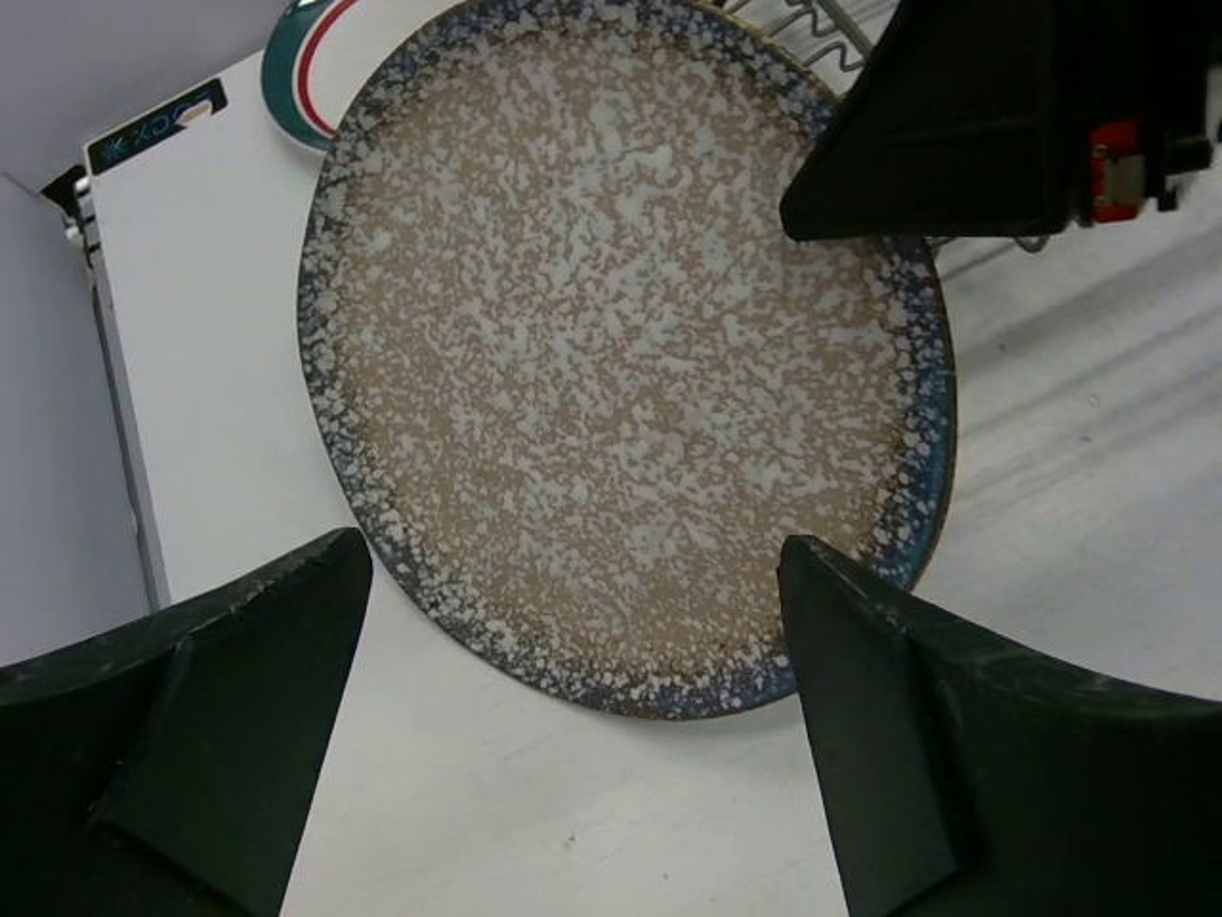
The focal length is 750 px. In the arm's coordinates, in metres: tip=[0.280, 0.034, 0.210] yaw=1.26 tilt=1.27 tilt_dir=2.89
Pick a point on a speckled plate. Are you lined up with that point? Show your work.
Speckled plate: at (592, 386)
Going straight down, the gripper lands at: (667, 661)
Error right in the picture ≈ -0.019 m
Error up in the picture ≈ 0.095 m
Picture right, in the arm's axes = (cos(yaw), sin(yaw)) = (cos(1.26), sin(1.26)) = (0.306, 0.952)
Picture up, in the arm's axes = (-sin(yaw), cos(yaw)) = (-0.952, 0.306)
Move = error right × picture right + error up × picture up = -0.019 × (0.306, 0.952) + 0.095 × (-0.952, 0.306) = (-0.096, 0.011) m
New position = tip + move = (0.280, 0.034) + (-0.096, 0.011) = (0.184, 0.045) m
Length of the move = √((-0.096)² + 0.011²) = 0.097 m
Lined up (within 0.02 m)? 0.097 ≥ 0.02, so no
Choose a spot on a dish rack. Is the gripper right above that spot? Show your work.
Dish rack: at (829, 37)
Going straight down, the gripper lands at: (667, 661)
Error right in the picture ≈ 0.101 m
Error up in the picture ≈ 0.336 m
Picture right, in the arm's axes = (cos(yaw), sin(yaw)) = (cos(1.26), sin(1.26)) = (0.306, 0.952)
Picture up, in the arm's axes = (-sin(yaw), cos(yaw)) = (-0.952, 0.306)
Move = error right × picture right + error up × picture up = 0.101 × (0.306, 0.952) + 0.336 × (-0.952, 0.306) = (-0.289, 0.199) m
New position = tip + move = (0.280, 0.034) + (-0.289, 0.199) = (-0.009, 0.233) m
Length of the move = √((-0.289)² + 0.199²) = 0.351 m
Lined up (within 0.02 m)? 0.351 ≥ 0.02, so no
